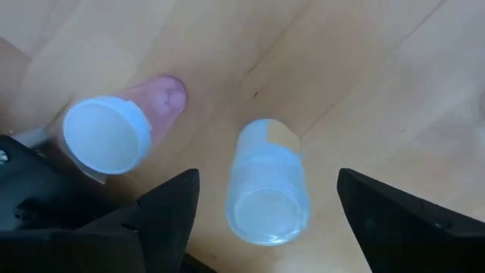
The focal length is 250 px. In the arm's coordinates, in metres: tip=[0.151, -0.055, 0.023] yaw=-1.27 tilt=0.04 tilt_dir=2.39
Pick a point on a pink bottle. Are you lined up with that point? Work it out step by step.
Pink bottle: pixel (117, 125)
Where the gripper would land: (267, 181)
Gap right in the image: about -0.051 m
Gap up in the image: about 0.032 m
Image right, in the arm's axes = (cos(yaw), sin(yaw)) = (cos(-1.27), sin(-1.27)) = (0.296, -0.955)
Image up, in the arm's axes = (-sin(yaw), cos(yaw)) = (0.955, 0.296)
Move = gap right * image right + gap up * image up = -0.051 * (0.296, -0.955) + 0.032 * (0.955, 0.296) = (0.015, 0.058) m
Goal = tip + move = (0.151, -0.055) + (0.015, 0.058) = (0.166, 0.003) m
Length of the move = sqrt(0.015^2 + 0.058^2) = 0.060 m
Lined up (within 0.02 m)? 0.060 >= 0.02, so no
